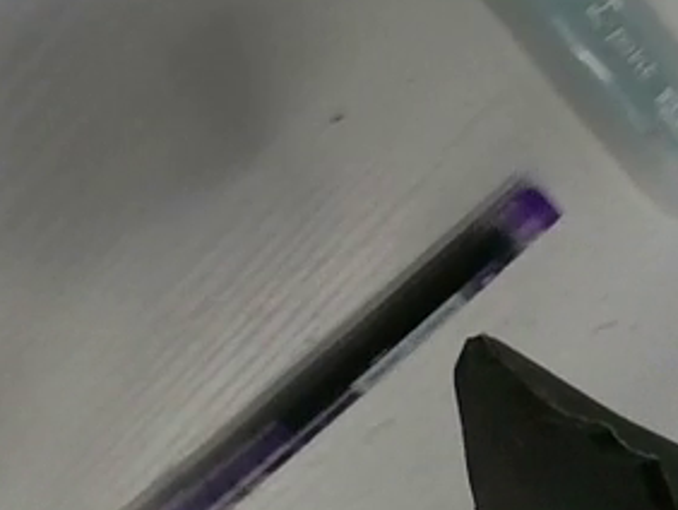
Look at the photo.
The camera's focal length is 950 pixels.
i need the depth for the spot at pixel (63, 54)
6.8 in.
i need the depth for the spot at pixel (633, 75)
8.2 in.
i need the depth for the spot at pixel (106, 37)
6.9 in.
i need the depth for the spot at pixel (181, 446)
8.2 in.
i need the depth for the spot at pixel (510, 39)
7.9 in.
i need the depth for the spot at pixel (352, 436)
8.7 in.
